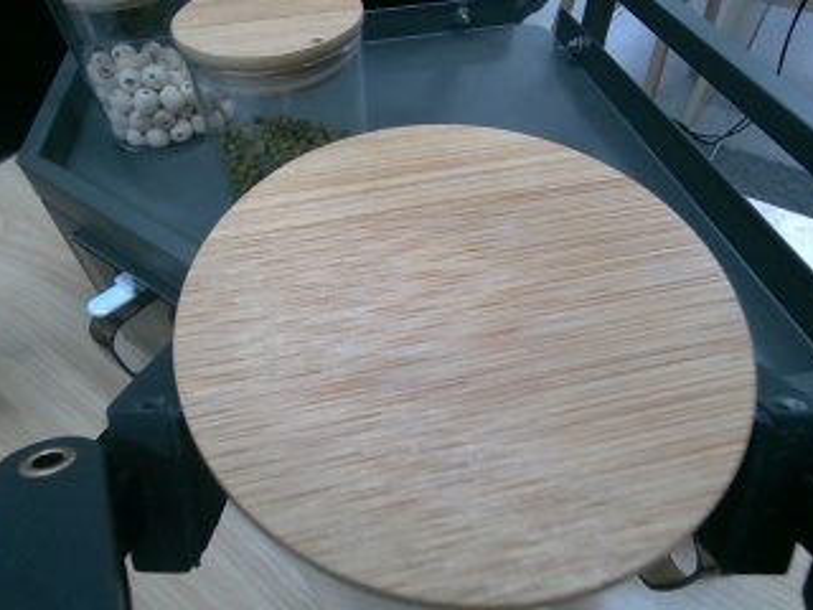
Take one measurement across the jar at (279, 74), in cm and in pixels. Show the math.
Actual size: about 5.7 cm
Endpoints: (203, 103), (360, 44)
Apparent size = sqrt((360 - 203)^2 + (103 - 44)^2) = 168 px
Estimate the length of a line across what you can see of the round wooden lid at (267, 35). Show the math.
Actual size: about 5.9 cm
Endpoints: (174, 35), (354, 35)
Apparent size = 354 - 174 = 180 px
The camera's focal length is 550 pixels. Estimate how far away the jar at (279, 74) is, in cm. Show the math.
Distance = focal length * actual size / apparent size = 550 * 5.7 / 168 = 18.7 cm
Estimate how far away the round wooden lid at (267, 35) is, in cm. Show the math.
Distance = focal length * actual size / apparent size = 550 * 5.9 / 180 = 18.0 cm
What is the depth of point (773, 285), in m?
0.197
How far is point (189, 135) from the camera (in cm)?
27.5
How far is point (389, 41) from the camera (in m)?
0.345
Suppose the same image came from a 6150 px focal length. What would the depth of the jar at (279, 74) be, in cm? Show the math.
Distance = focal length * actual size / apparent size = 6150 * 5.7 / 168 = 208.7 cm
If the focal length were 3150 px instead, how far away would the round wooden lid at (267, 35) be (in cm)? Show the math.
Distance = focal length * actual size / apparent size = 3150 * 5.9 / 180 = 103.2 cm
